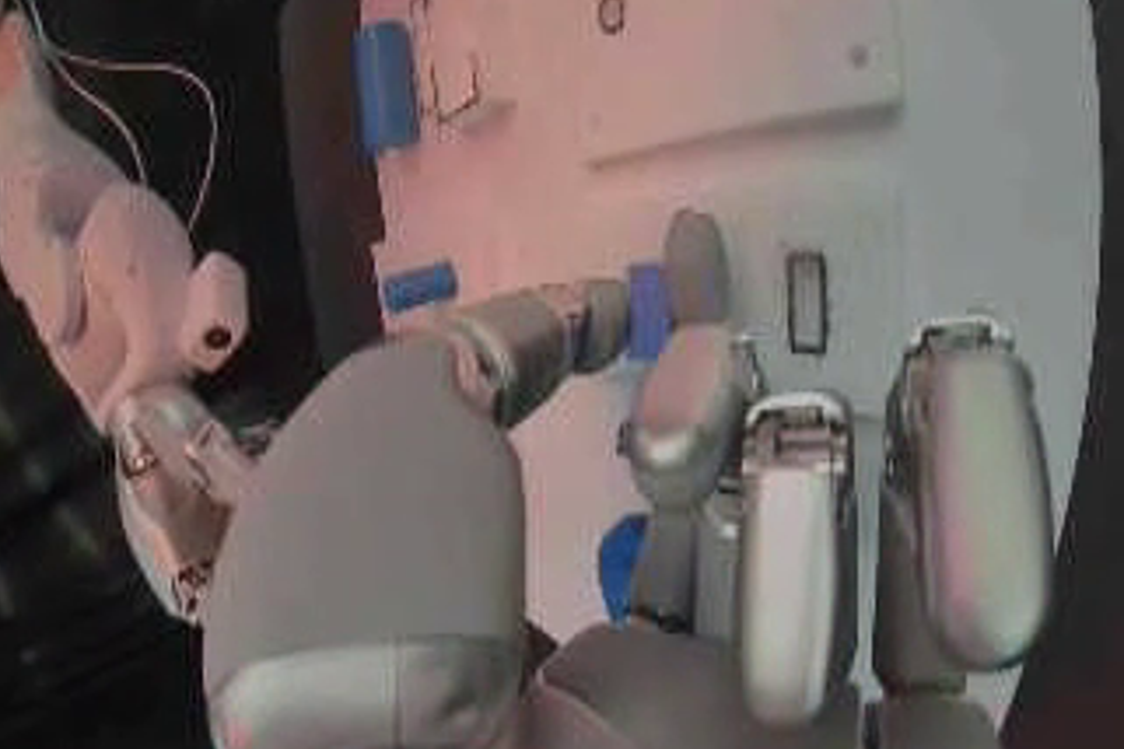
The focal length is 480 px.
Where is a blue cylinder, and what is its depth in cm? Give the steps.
Pixel: (383, 57)
Edge pixels: (380, 22), (390, 148)
Span in pixels = sqrt((390 - 380)^2 + (148 - 22)^2) = 126 px
Physical span: about 6.3 cm
Depth = focal length * physical span / span in pixels = 480 * 6.3 / 126 = 24.0 cm
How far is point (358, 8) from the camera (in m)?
0.31
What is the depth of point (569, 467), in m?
0.23
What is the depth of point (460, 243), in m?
0.25
